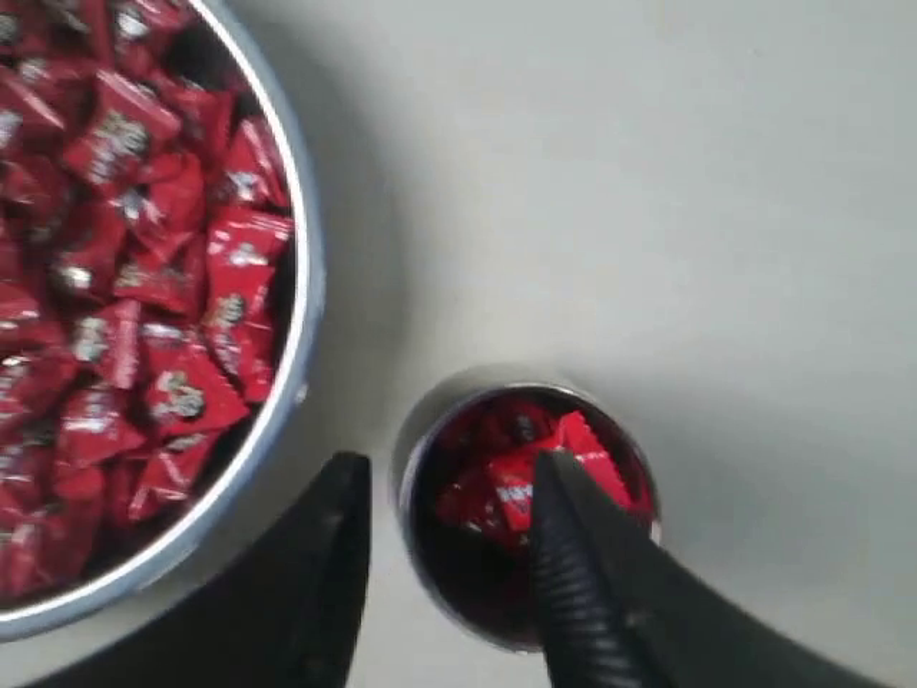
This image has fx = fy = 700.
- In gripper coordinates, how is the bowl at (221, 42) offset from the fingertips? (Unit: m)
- Left by 0.070 m, then up by 0.074 m, then forward by 0.133 m.
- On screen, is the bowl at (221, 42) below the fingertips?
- No.
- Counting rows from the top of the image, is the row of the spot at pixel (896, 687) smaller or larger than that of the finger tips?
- Larger.
